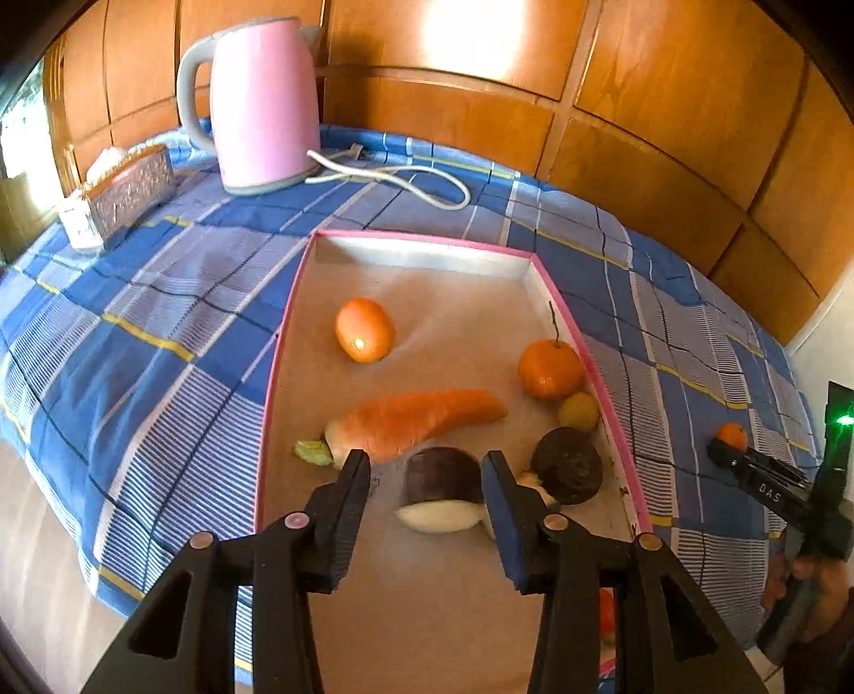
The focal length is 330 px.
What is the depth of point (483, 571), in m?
0.138
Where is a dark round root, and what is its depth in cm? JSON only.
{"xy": [568, 472], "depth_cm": 15.3}
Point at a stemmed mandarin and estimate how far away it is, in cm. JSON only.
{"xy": [550, 369], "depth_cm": 18.6}
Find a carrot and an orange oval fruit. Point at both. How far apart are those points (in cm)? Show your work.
Carrot: pixel (417, 421), depth ≈ 15.2 cm
Orange oval fruit: pixel (366, 330), depth ≈ 17.8 cm
Offset across the image ≈ 5.4 cm
Depth offset = 17.8 - 15.2 = 2.6 cm
Total distance = √(offset across the image² + depth offset²) = √(5.4² + 2.6²) = 6.0 cm
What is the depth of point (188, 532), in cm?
12.5
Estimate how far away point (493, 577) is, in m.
0.136
